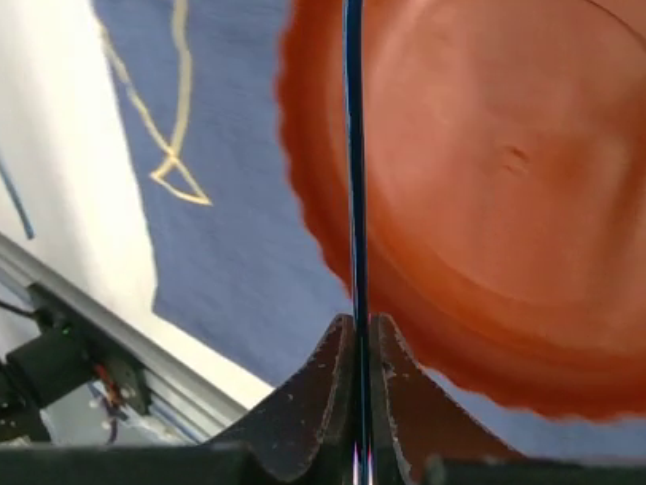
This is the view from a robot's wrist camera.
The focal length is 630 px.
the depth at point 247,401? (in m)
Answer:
Roughly 0.440 m.
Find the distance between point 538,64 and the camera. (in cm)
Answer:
About 17.4 cm from the camera.
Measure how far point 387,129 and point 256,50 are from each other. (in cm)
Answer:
They're about 7.1 cm apart.
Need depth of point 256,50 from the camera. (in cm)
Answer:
That's 25.8 cm.
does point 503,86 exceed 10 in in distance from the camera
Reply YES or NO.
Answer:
NO
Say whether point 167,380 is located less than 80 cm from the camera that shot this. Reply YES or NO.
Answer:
YES
